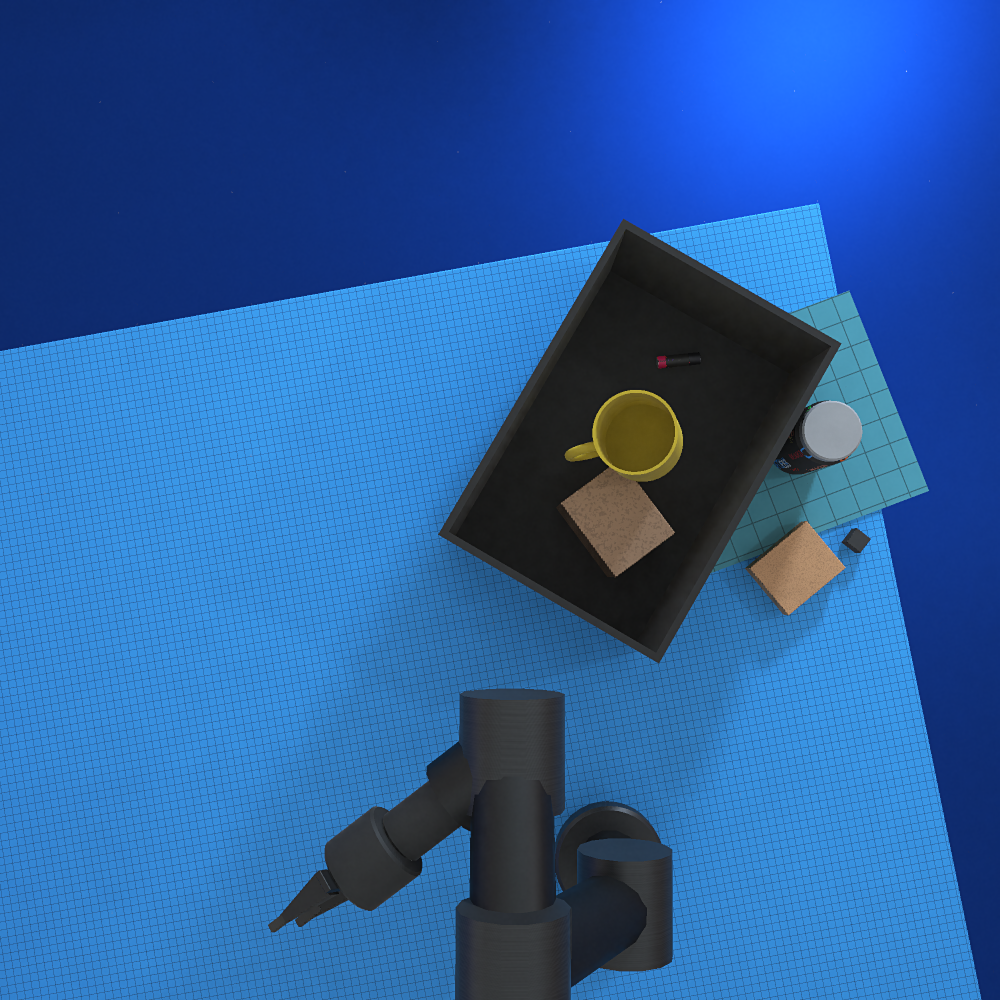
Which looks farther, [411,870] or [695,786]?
[695,786]

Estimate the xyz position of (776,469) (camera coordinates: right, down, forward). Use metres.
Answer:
(0.325, -0.036, 1.341)

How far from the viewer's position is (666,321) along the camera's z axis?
1.35m

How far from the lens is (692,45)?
2.00 meters

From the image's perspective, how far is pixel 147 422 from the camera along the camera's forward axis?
1.35 metres

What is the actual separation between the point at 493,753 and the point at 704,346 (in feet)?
1.95

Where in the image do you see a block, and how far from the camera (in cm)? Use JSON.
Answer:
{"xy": [856, 540], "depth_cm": 131.8}

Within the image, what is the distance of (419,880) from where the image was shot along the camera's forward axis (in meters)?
1.31

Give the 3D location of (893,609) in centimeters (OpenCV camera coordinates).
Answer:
(46.0, 12.8, 133.4)

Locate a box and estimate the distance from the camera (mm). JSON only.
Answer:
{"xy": [795, 568], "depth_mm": 1308}

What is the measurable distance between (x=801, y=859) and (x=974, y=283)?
113.6 centimetres

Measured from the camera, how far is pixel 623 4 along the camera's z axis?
2009mm

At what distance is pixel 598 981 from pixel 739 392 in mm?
700

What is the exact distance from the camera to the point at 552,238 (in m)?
1.98

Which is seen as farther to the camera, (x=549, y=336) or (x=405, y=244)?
(x=405, y=244)

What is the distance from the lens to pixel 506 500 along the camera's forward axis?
1.33m

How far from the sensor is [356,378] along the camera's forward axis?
1.35 m

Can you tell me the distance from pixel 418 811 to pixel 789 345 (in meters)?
0.64
